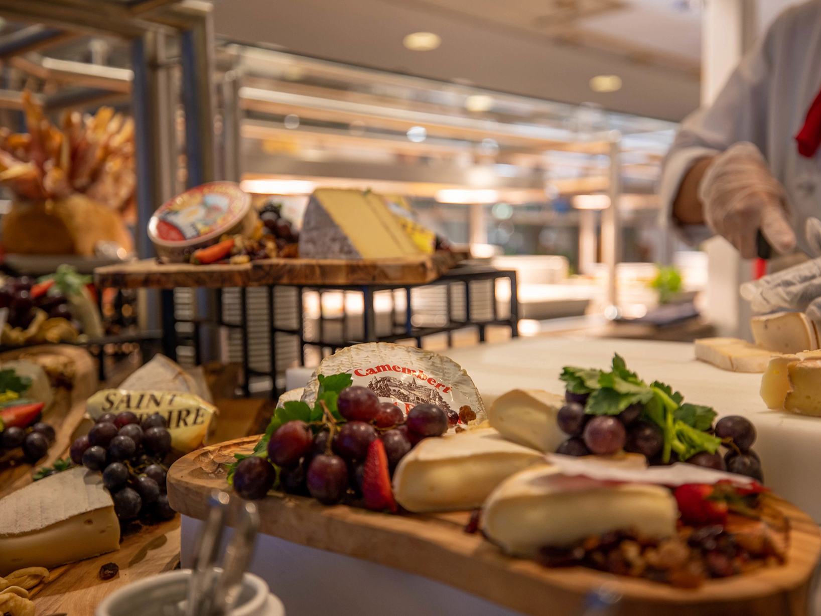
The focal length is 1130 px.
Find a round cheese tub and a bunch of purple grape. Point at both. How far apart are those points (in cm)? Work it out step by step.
Round cheese tub: pixel (199, 219), depth: about 127.3 cm
Bunch of purple grape: pixel (337, 447), depth: about 70.1 cm
Offset in the image plane: about 29.5 cm
Depth offset = 127.3 - 70.1 = 57.2 cm
Total distance = sqrt(offset in the image plane^2 + depth offset^2) = sqrt(29.5^2 + 57.2^2) = 64.4 cm
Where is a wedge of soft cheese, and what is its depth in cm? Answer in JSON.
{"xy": [571, 511], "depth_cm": 60.6}
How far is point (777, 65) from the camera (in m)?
1.299
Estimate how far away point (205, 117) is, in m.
1.529
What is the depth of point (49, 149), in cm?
164.2
